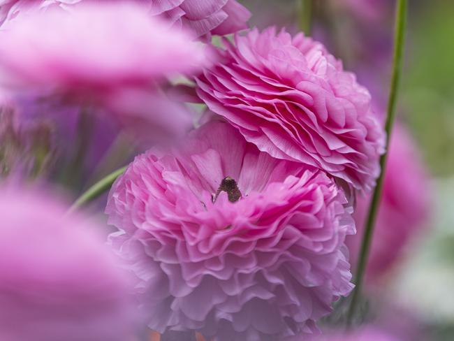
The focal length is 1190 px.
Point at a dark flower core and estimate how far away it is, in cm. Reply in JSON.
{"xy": [229, 189], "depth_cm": 41.6}
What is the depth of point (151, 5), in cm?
40.3
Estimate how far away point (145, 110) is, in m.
0.302
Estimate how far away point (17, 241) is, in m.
0.269
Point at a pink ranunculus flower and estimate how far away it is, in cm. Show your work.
Pixel: (296, 104)
Endpoints: (215, 51), (378, 157)
Apparent size = √((378 - 215)² + (157 - 51)²) = 194 px
Real size ≈ 7.0 cm
Distance = focal length × real size / apparent size = 1190 × 7.0 / 194 = 42.9 cm
